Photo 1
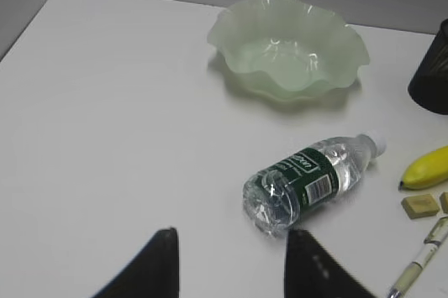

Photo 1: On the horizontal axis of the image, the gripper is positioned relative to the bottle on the left.
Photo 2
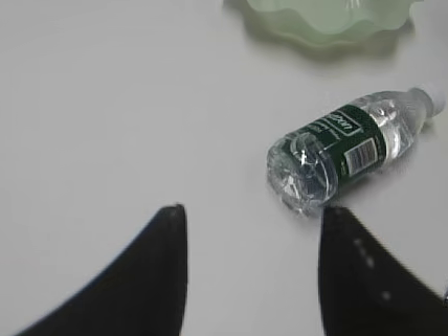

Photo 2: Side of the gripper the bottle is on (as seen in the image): right
